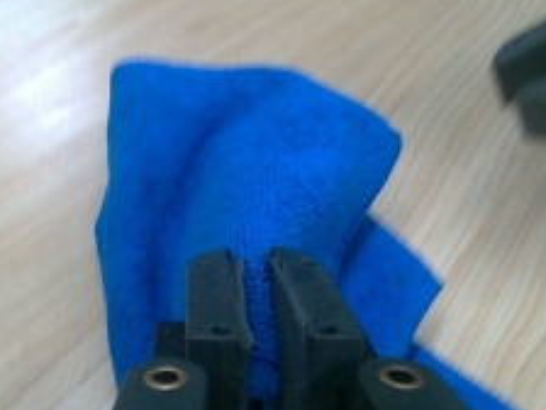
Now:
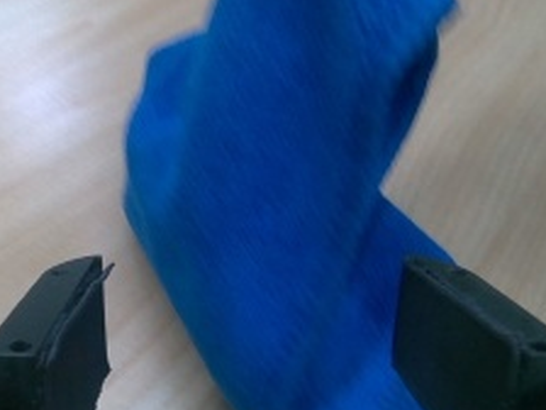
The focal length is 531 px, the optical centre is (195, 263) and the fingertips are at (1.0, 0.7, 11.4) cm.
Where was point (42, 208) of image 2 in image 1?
[23, 209]
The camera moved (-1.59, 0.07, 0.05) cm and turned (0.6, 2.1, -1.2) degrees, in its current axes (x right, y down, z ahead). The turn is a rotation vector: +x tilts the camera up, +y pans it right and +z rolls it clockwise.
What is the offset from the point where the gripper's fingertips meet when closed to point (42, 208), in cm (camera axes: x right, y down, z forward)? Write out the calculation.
In image 1: (23, 209)
Lens distortion: small
Without the rotation = (23, 209) rotated by (-0.6, -2.1, 1.2) degrees = (3, 210)
Disparity in x = 3 − 42 = -39 px
Pixels from centre = 3 − 195 = -192 px
Depth = (focal length × move right − pixels from centre × move ahead) / disparity = (531 × (-1.59) − (-192) × 0.05) / (-39) = (-844.29 − (-9.6)) / (-39) = -834.69 / (-39) = 21.4 cm
Right of the camera = (x − centre x) × depth / focal length = (42 − 195) × 21.4 / 531 = -6.2 cm
Down from the camera = (y − centre y) × depth / focal length = (208 − 263) × 21.4 / 531 = -2.2 cm
Offset = (right, down, depth) − fingertips = (-6.2, -2.2, 21.4) − (1.0, 0.7, 11.4) = (-7.2, -2.9, 10.0) cm
Between the fingers? no
